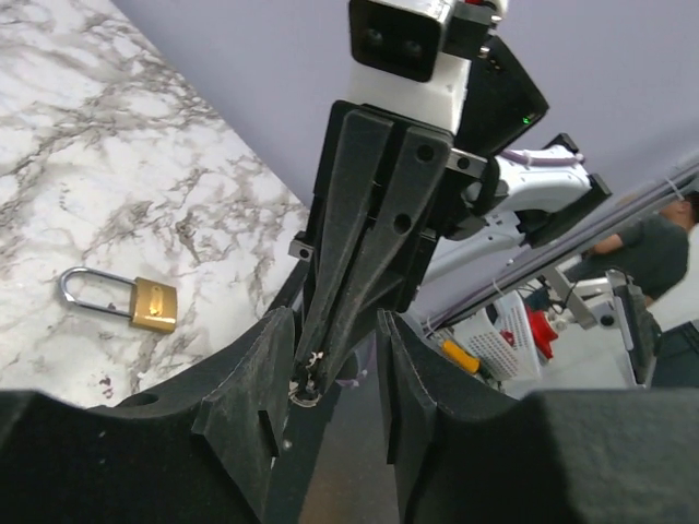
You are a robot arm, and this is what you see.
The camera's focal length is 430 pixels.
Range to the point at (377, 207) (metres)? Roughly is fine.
0.20 m
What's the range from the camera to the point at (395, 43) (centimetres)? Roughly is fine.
18 cm
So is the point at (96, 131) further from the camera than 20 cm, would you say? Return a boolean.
true
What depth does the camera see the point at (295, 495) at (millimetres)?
470 mm
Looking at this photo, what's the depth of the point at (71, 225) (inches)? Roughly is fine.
18 in
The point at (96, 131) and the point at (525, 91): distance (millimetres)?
521 mm
